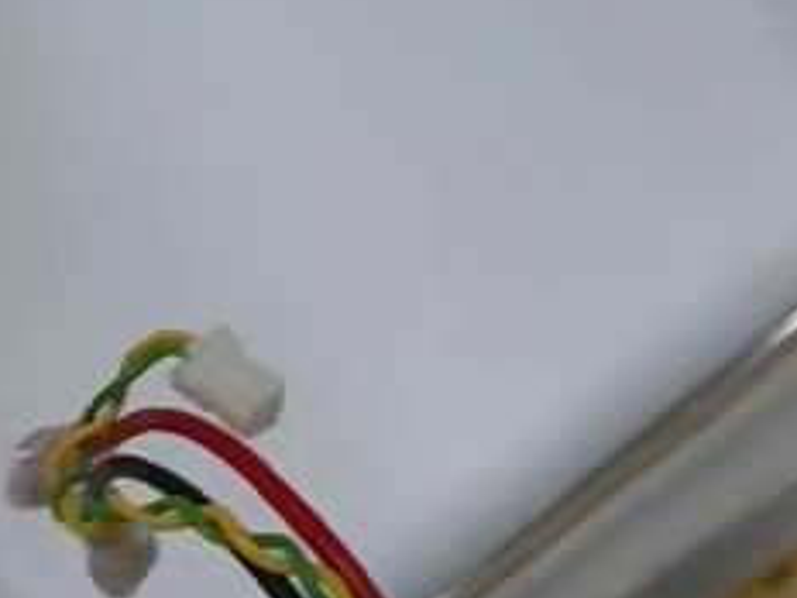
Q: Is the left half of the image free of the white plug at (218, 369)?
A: No
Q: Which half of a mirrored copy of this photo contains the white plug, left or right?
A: Right
